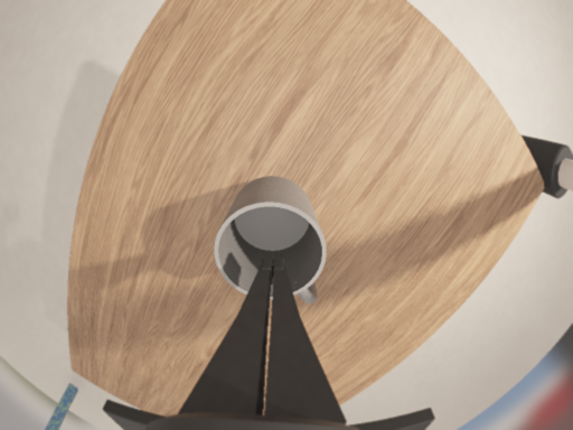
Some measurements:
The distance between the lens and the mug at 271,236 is 257 mm.
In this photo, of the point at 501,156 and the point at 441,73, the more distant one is the point at 501,156.
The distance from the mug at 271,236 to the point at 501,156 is 306 mm.
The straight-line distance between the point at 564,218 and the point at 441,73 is 1976 mm.
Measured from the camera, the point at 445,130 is 224 mm away.
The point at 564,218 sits 1003 mm from the camera.
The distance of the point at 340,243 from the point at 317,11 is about 237 mm.
